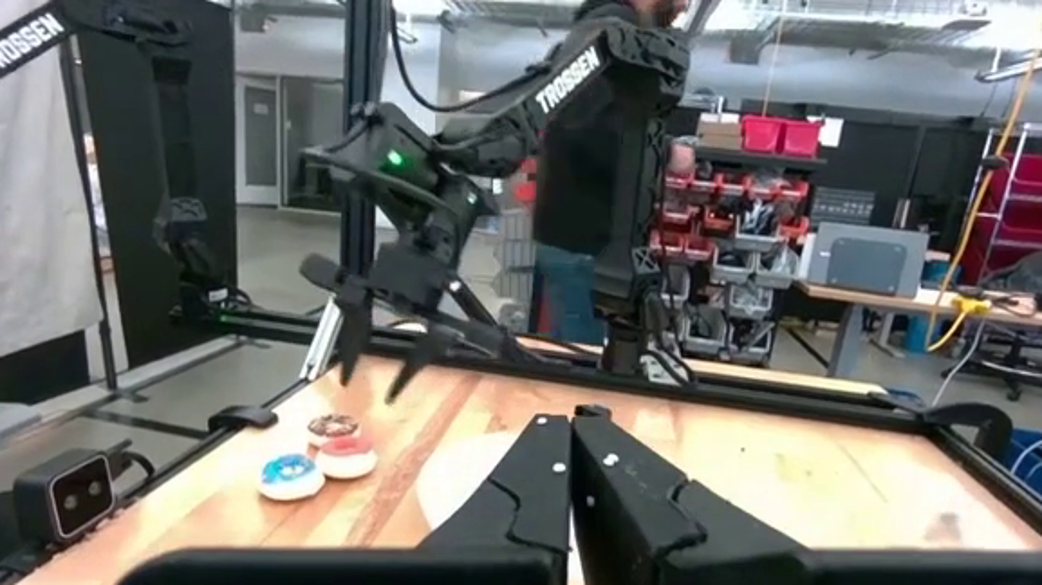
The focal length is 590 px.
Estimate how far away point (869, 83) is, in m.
3.918
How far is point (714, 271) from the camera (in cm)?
215.5
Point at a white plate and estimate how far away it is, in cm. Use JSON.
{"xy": [461, 463], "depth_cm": 50.9}
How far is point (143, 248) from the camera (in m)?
2.624
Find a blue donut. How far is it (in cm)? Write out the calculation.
Location: (293, 466)
Edge pixels: (263, 474), (312, 462)
Span in the image = √((312 − 263)² + (474 − 462)²) = 50 px
Real span ≈ 3.7 cm
Distance = focal length × real span ÷ span in the image = 590 × 3.7 ÷ 50 = 43.7 cm
